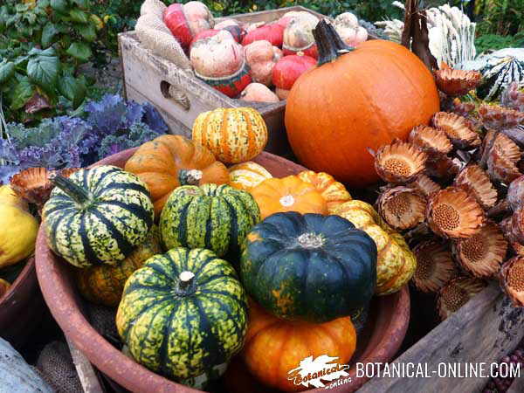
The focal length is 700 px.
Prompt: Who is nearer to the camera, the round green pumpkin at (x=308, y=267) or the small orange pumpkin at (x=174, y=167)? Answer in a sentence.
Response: Weighing the round green pumpkin at (x=308, y=267) against the small orange pumpkin at (x=174, y=167) for camera distance, the nearer is the round green pumpkin.

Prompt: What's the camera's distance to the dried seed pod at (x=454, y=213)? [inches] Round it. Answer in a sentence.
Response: The dried seed pod at (x=454, y=213) sits 34in from the camera.

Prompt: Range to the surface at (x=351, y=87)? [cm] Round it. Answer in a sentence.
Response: Along the camera's viewing axis, the surface at (x=351, y=87) is 103cm out.

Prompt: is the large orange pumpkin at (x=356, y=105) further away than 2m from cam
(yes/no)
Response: no

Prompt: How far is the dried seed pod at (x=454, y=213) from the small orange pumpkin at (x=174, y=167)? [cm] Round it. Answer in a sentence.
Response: The 3D distance between the dried seed pod at (x=454, y=213) and the small orange pumpkin at (x=174, y=167) comes to 37cm.

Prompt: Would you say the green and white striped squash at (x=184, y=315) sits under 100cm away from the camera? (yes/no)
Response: yes

